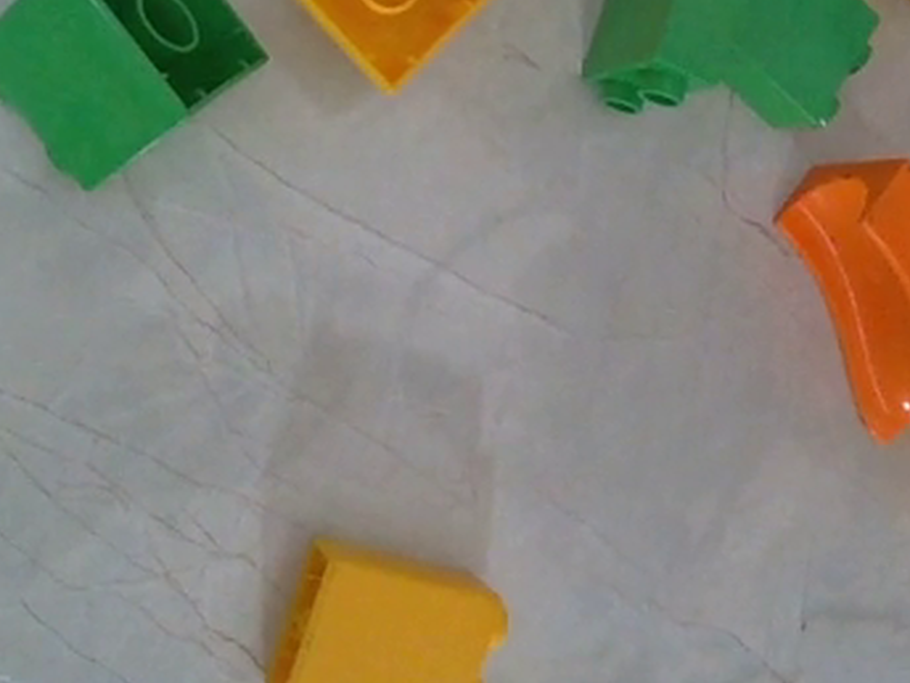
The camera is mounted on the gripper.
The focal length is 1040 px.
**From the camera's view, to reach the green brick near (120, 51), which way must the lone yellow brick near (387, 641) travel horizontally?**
Left

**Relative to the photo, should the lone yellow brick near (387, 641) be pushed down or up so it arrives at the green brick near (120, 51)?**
Up

